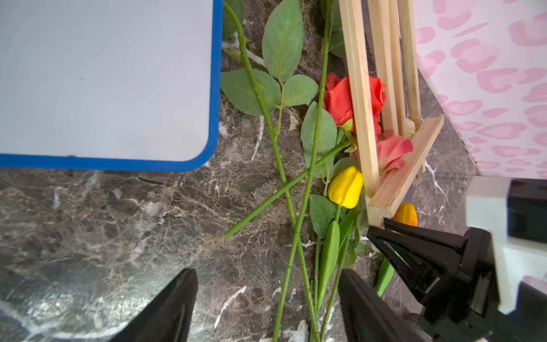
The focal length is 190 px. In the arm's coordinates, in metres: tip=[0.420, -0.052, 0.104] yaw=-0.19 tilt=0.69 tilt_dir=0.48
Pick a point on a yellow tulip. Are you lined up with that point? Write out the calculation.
Yellow tulip: pixel (346, 185)
Going straight down, the gripper lands at: (212, 226)
Offset right in the image: about 0.141 m
Offset up in the image: about 0.026 m
Image right, in the arm's axes = (cos(yaw), sin(yaw)) = (cos(-0.19), sin(-0.19)) = (0.982, -0.189)
Image up, in the arm's axes = (-sin(yaw), cos(yaw)) = (0.189, 0.982)
Move = offset right * image right + offset up * image up = 0.141 * (0.982, -0.189) + 0.026 * (0.189, 0.982) = (0.143, -0.001) m
New position = tip + move = (0.420, -0.052) + (0.143, -0.001) = (0.563, -0.053) m
Length of the move = sqrt(0.143^2 + (-0.001)^2) = 0.143 m
Lined up (within 0.02 m)? 0.143 >= 0.02, so no
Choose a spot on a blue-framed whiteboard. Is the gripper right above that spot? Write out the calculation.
Blue-framed whiteboard: pixel (111, 69)
Going straight down, the gripper lands at: (212, 226)
Offset right in the image: about -0.062 m
Offset up in the image: about 0.098 m
Image right, in the arm's axes = (cos(yaw), sin(yaw)) = (cos(-0.19), sin(-0.19)) = (0.982, -0.189)
Image up, in the arm's axes = (-sin(yaw), cos(yaw)) = (0.189, 0.982)
Move = offset right * image right + offset up * image up = -0.062 * (0.982, -0.189) + 0.098 * (0.189, 0.982) = (-0.042, 0.108) m
New position = tip + move = (0.420, -0.052) + (-0.042, 0.108) = (0.378, 0.056) m
Length of the move = sqrt((-0.042)^2 + 0.108^2) = 0.116 m
Lined up (within 0.02 m)? 0.116 >= 0.02, so no
